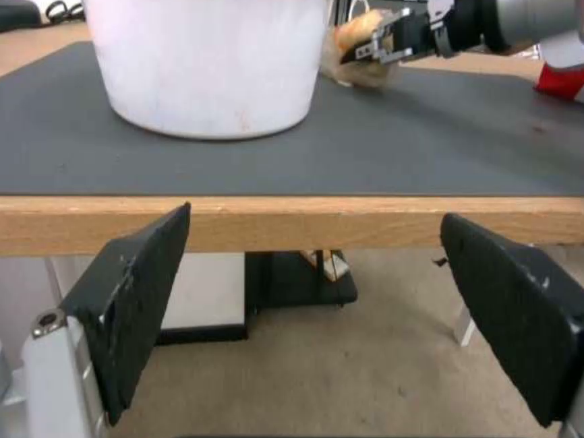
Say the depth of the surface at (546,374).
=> 8 cm.
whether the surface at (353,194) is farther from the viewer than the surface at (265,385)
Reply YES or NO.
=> NO.
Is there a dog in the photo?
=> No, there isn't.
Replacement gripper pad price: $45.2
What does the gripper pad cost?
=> It costs $45.2.
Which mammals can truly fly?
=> Bats are the only mammals capable of true flight.
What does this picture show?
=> A robot gripper's black fingers are in front of a wood-edged table with a dark top, which holds a white container, while another robot arm's gripper is near a bagged item.
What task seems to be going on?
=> A robot arm seems to be picking up or handling an item in a clear bag on the table.
